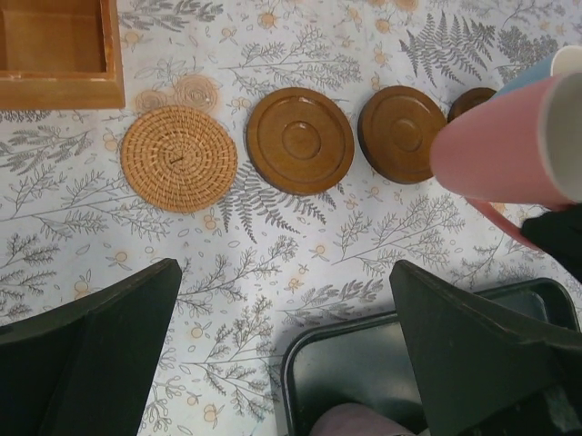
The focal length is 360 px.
- real distance the pink-handled cup near (512, 150) to the woven coaster near (178, 154): 26 centimeters.
- object width the woven coaster near (178, 154): 10 centimeters.
- the pink-handled cup camera range: 22 centimeters.
